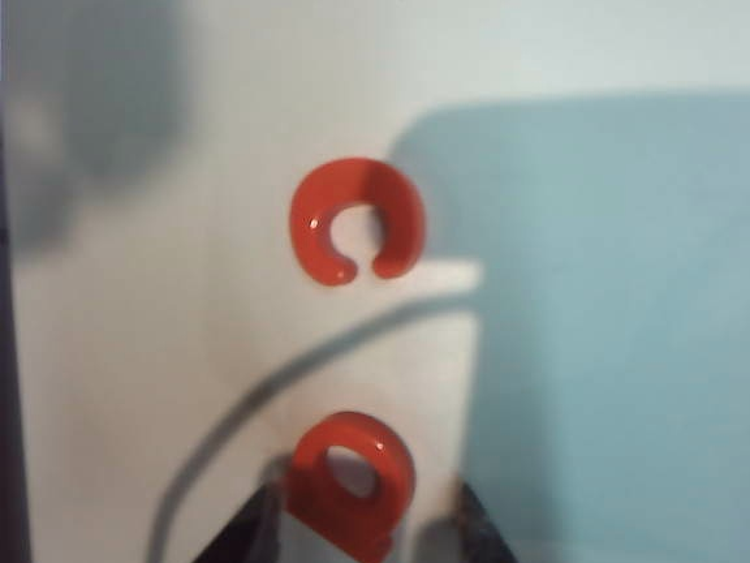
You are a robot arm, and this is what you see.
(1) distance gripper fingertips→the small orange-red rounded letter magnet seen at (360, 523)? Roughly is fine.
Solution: 1 centimetre.
